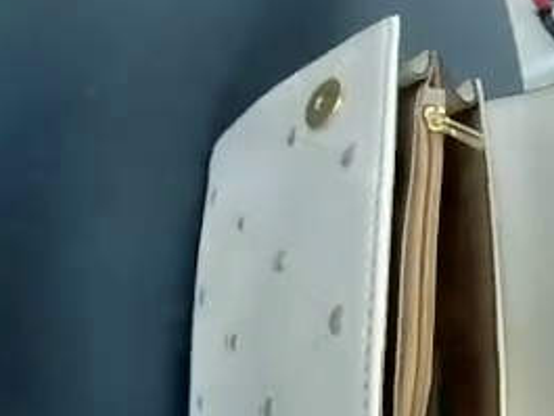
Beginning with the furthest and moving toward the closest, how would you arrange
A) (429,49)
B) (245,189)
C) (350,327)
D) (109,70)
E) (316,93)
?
(429,49), (109,70), (245,189), (316,93), (350,327)

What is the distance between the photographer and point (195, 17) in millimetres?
257

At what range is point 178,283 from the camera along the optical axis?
8.30 inches

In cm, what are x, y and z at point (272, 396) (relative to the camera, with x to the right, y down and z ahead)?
(-0.4, 5.4, 12.4)

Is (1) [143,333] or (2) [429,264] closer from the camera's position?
(2) [429,264]

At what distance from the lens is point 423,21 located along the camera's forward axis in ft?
1.307

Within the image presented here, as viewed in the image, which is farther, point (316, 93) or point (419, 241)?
point (316, 93)

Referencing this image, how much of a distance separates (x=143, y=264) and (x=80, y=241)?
0.110 feet

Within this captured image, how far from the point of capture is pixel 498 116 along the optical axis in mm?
157

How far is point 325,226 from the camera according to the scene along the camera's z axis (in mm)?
126

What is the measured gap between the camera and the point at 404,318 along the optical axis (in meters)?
0.101

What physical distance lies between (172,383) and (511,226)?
160 millimetres

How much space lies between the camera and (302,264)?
0.425 feet

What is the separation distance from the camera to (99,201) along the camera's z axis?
0.662 feet

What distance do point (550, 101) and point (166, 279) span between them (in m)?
0.181

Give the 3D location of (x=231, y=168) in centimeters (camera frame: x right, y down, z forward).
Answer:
(-2.2, -1.8, 20.3)

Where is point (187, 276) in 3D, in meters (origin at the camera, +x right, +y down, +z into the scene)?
(-0.045, 0.031, 0.214)

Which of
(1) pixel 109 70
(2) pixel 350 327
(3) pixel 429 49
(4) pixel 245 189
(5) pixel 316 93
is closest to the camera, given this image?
(2) pixel 350 327

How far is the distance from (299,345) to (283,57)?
8.55 inches

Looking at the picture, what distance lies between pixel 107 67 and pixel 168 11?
0.179 ft

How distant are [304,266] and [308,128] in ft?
0.167

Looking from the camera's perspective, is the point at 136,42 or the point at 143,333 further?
the point at 136,42

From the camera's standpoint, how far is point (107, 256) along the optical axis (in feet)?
0.646
